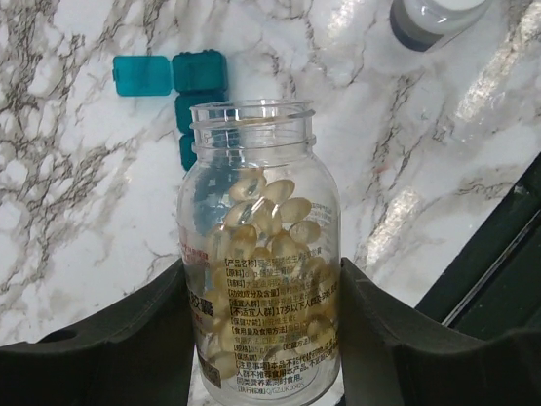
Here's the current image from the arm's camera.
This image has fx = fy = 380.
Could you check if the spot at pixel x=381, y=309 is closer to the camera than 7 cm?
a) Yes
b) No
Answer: b) No
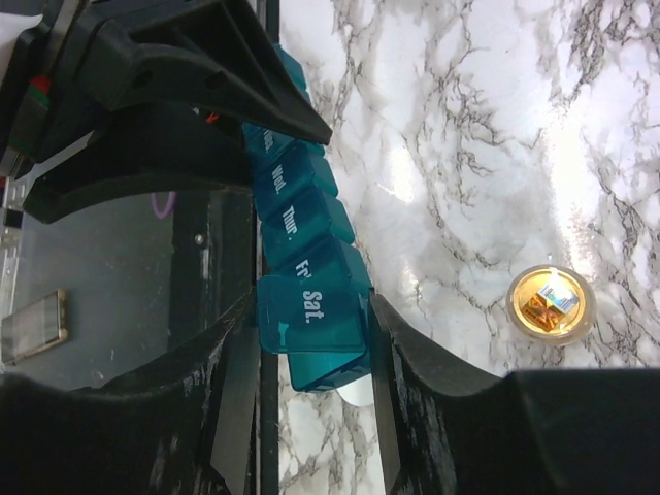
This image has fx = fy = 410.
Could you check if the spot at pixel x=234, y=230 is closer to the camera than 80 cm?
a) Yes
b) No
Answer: a) Yes
